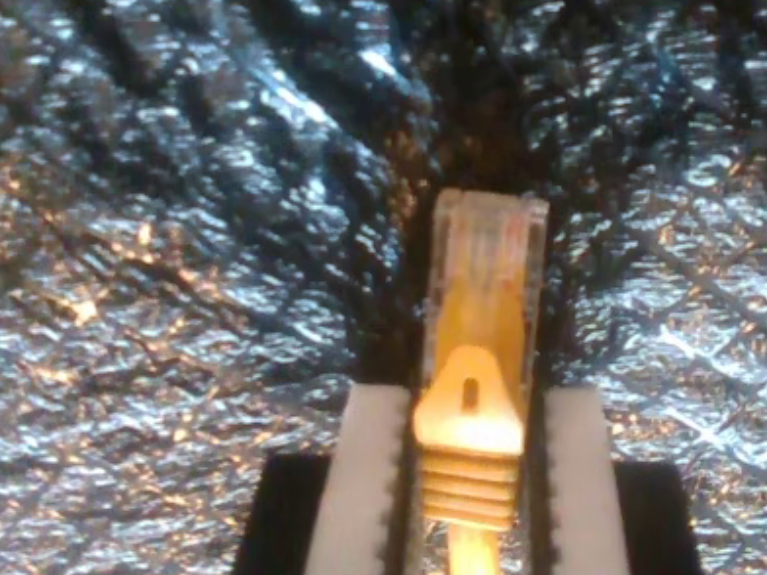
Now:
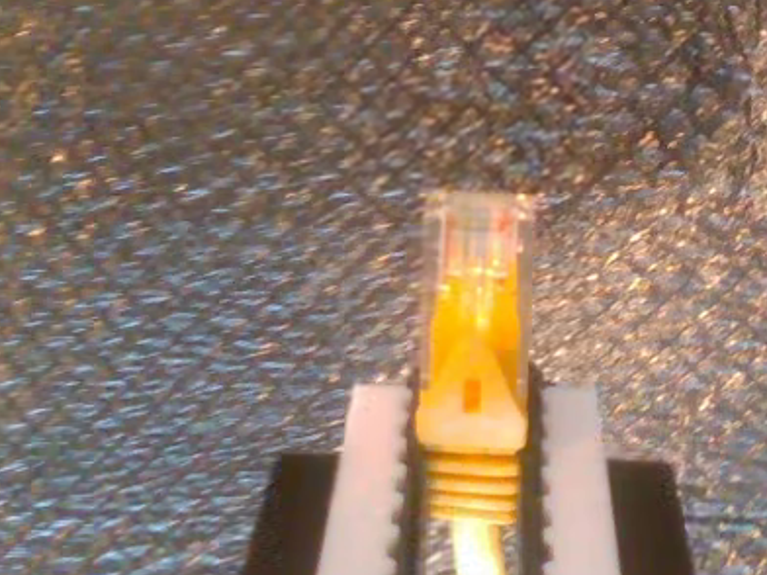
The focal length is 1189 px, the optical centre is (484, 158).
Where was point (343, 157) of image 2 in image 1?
out of view
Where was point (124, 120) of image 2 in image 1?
out of view
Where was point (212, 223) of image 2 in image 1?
out of view
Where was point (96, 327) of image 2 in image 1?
out of view
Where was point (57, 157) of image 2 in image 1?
out of view
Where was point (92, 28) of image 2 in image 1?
out of view
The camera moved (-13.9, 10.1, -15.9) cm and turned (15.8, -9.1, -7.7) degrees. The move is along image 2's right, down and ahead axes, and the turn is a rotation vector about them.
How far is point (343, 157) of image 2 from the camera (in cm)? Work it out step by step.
In image 1: out of view, so can't triangulate
Depth ≈ 30.1 cm
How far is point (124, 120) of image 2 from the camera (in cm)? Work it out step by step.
In image 1: out of view, so can't triangulate
Depth ≈ 30.3 cm
